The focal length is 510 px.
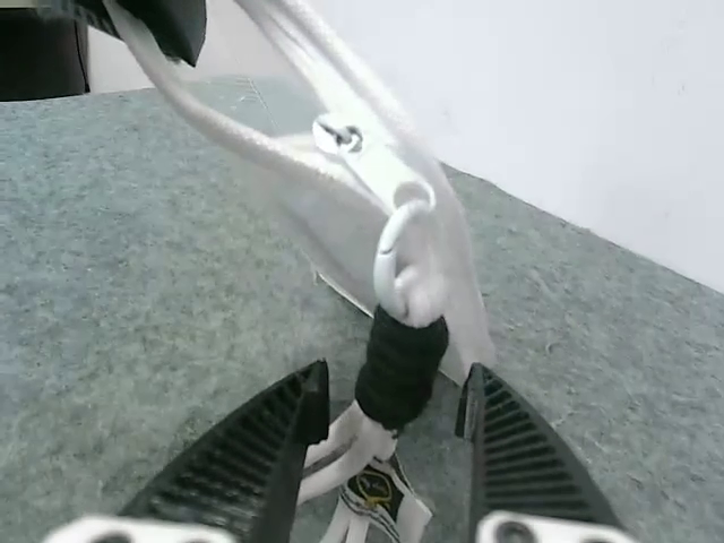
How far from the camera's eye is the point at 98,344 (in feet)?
0.82

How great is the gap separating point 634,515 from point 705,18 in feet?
0.99

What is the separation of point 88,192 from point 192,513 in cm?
33.2

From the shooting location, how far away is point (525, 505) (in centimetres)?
8.1

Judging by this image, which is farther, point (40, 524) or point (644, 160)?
point (644, 160)

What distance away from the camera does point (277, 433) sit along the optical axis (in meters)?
0.10

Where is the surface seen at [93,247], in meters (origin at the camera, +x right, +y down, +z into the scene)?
(-0.167, -0.015, 0.307)

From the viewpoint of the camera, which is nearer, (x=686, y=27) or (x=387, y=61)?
(x=686, y=27)

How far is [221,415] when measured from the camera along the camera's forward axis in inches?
8.90

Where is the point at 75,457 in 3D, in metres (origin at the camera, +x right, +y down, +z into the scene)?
(-0.119, 0.074, 0.205)

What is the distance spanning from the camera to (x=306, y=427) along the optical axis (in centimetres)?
11.5

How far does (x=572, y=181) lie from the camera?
1.379ft

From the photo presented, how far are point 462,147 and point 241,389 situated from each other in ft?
1.11

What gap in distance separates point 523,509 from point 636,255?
347 mm

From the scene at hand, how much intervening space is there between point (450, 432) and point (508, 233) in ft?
0.62

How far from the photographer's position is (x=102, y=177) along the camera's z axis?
367mm

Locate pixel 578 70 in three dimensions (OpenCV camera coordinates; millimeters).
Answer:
(160, -155, 395)

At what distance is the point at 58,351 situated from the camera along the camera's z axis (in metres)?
0.24

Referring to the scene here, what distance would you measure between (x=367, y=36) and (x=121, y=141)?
0.27m

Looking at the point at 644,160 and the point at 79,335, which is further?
the point at 644,160

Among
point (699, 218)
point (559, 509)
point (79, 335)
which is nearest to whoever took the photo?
point (559, 509)

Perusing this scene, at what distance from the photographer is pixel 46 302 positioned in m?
0.27

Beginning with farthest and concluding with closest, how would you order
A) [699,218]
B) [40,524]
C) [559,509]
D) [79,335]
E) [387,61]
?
[387,61] > [699,218] > [79,335] > [40,524] > [559,509]
